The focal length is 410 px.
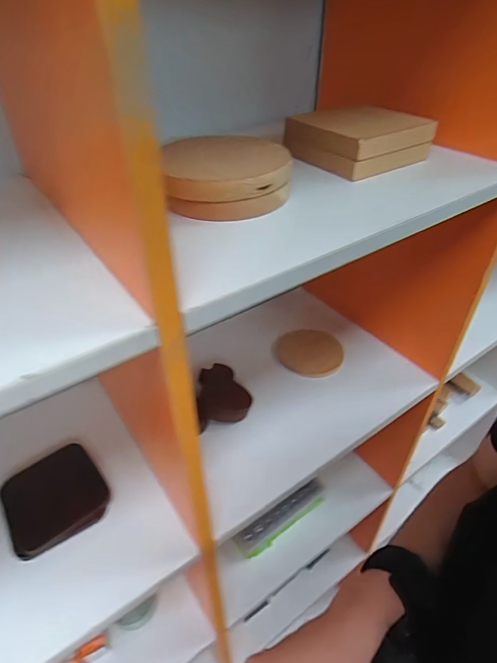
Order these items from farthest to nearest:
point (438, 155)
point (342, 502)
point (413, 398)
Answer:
point (342, 502) > point (413, 398) > point (438, 155)

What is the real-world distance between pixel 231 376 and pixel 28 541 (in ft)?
0.971

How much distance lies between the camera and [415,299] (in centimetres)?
53.5

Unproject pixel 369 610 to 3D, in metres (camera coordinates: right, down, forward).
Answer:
(0.089, 0.204, 0.306)

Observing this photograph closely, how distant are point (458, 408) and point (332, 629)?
29.98 inches

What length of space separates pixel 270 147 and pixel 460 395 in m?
0.815

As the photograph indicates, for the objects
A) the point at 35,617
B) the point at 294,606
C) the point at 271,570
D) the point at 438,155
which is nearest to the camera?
the point at 35,617

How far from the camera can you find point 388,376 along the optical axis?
2.029 ft

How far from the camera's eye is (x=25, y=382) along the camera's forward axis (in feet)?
0.653

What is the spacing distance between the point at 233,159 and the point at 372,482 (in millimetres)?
678

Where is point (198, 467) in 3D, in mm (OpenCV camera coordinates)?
(-62, 170, 518)

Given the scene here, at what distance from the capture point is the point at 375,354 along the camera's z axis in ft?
2.149

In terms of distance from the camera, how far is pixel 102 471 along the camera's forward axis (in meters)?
0.480

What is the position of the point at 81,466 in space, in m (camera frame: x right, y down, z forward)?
(-0.193, 0.155, 0.477)

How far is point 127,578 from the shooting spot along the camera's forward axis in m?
0.407

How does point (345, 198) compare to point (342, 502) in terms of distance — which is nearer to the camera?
point (345, 198)

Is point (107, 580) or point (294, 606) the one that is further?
point (294, 606)

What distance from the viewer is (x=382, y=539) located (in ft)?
3.294

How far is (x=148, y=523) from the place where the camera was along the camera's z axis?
0.443 metres

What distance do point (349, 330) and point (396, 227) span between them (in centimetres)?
30.5

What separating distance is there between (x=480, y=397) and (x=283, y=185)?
2.741 ft

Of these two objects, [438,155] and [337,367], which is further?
[337,367]

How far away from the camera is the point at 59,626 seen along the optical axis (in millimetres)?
378
